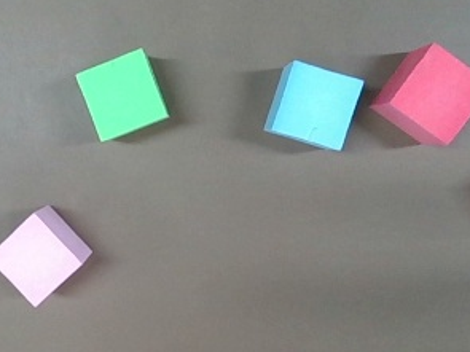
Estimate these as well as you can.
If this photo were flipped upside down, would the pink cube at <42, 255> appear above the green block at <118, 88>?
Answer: Yes
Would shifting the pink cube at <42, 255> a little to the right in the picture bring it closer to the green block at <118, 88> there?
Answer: Yes
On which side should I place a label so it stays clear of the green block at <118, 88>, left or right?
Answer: Right
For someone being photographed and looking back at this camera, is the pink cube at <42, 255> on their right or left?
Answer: Right
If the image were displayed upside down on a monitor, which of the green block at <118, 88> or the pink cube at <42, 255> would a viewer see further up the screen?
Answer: The pink cube
